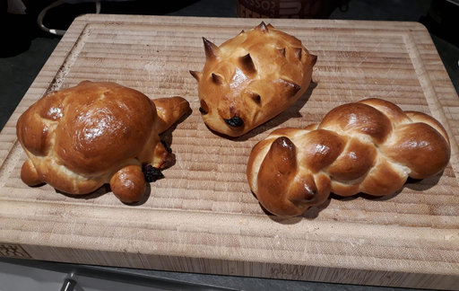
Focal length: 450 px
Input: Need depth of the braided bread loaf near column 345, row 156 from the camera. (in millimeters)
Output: 365
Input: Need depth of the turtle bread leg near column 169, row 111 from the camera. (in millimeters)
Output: 429
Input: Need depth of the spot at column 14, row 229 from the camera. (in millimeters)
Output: 382
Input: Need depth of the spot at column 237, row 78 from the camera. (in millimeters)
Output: 412
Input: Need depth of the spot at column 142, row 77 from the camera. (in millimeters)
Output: 495
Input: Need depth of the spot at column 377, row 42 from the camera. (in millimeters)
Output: 524
